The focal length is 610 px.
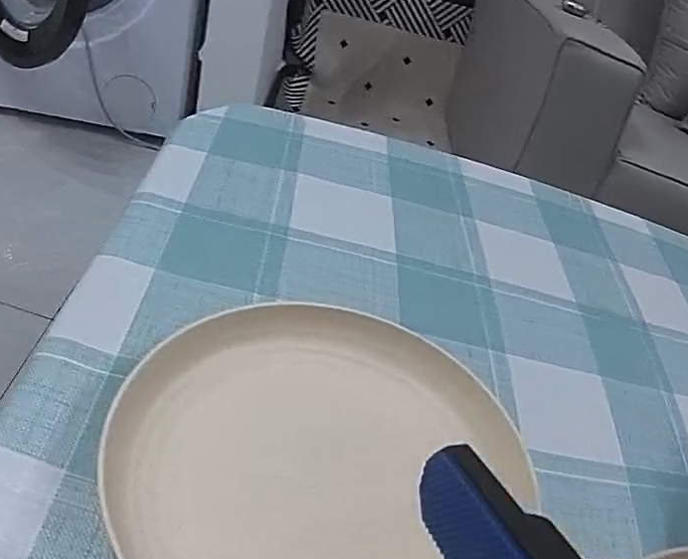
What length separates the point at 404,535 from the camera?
25.9 cm

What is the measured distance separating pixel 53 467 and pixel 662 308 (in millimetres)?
482

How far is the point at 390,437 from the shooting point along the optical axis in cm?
29.6

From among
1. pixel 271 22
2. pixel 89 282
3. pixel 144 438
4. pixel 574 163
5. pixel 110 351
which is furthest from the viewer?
pixel 271 22

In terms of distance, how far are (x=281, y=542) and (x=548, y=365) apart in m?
0.221

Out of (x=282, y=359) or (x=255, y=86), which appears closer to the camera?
(x=282, y=359)

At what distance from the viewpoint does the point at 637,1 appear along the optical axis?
1419mm

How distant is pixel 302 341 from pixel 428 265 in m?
0.146

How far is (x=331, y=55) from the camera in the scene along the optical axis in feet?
5.710

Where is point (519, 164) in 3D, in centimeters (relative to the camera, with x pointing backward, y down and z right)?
(-109.9, -20.7, 33.6)

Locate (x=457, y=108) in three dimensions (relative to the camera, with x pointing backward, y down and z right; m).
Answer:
(-1.651, -0.464, 0.336)

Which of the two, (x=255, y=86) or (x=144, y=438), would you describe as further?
(x=255, y=86)

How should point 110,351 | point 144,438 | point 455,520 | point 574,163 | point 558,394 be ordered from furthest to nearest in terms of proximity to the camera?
point 574,163, point 558,394, point 110,351, point 144,438, point 455,520

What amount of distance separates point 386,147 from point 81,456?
1.331 feet

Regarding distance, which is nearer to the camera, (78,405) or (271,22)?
(78,405)

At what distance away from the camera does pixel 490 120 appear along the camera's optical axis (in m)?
1.310

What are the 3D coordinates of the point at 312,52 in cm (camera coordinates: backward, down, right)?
(-173.1, -66.9, -6.8)

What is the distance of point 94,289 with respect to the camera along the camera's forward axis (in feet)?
1.052

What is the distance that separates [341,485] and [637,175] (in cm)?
103.0

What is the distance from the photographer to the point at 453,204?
509mm

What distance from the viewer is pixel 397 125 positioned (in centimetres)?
176.0

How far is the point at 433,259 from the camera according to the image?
1.435ft

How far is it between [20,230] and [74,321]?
2.795ft
